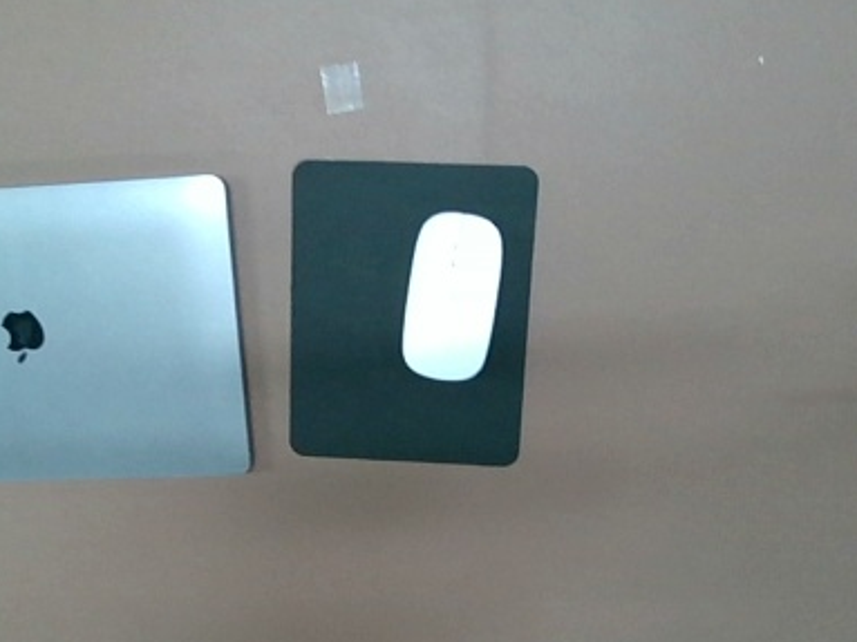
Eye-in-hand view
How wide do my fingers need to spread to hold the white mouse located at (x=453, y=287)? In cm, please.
It measures about 6.1 cm.
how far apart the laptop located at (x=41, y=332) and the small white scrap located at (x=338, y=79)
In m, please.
About 0.273 m apart.
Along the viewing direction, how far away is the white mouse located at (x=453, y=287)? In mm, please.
I'd say 595 mm.
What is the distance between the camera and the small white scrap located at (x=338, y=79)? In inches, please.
Around 22.4 in.
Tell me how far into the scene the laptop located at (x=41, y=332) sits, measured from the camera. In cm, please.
It's roughly 61.7 cm from the lens.
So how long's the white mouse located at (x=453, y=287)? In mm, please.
I'd guess 114 mm.
